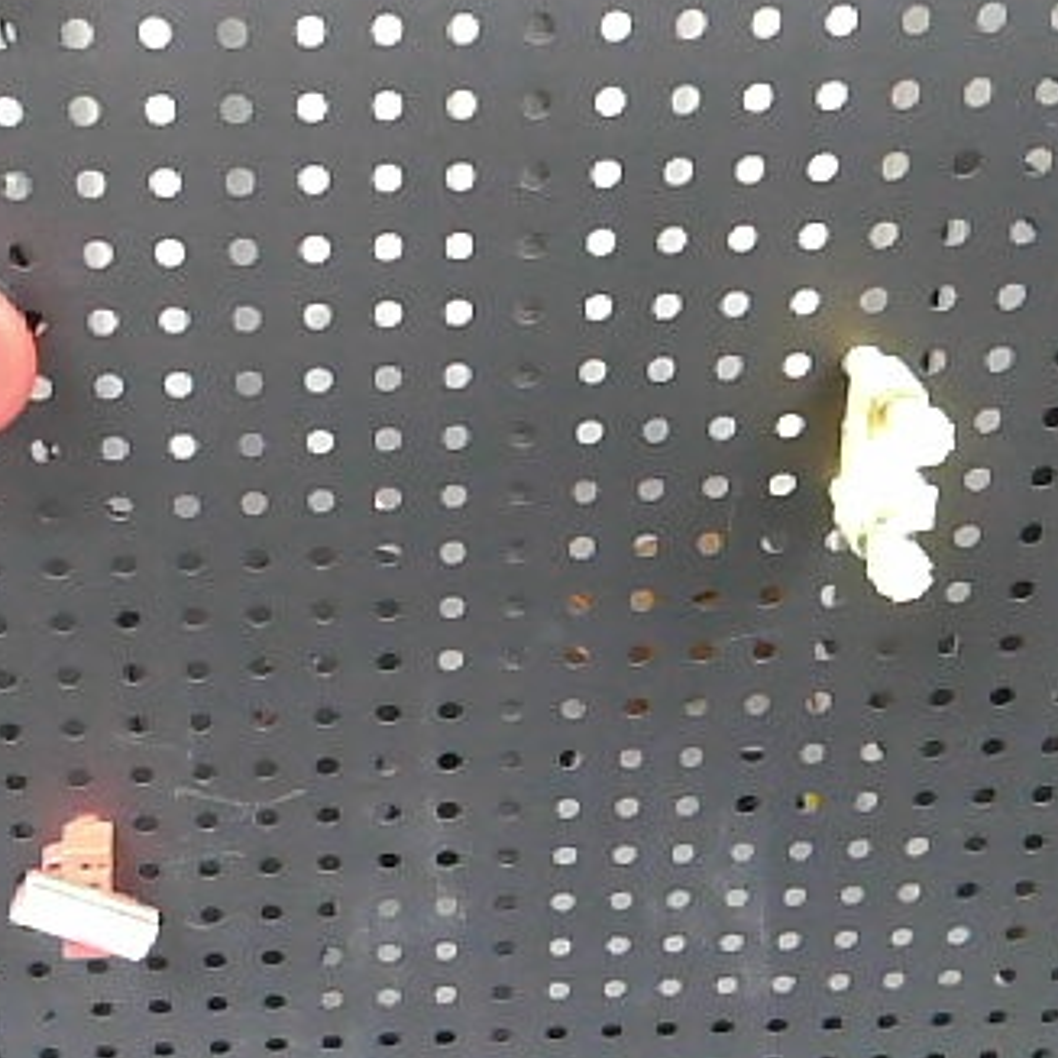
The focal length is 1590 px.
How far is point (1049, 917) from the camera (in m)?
0.445
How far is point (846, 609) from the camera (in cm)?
40.0
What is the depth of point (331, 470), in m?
0.374
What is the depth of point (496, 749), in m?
0.412
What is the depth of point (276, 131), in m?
0.337
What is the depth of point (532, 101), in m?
0.338
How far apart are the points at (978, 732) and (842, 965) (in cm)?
8.3
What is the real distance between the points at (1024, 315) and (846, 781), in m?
0.133
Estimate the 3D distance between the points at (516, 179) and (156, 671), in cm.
15.0
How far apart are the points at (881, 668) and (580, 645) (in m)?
0.079
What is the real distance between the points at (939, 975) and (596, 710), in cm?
14.0
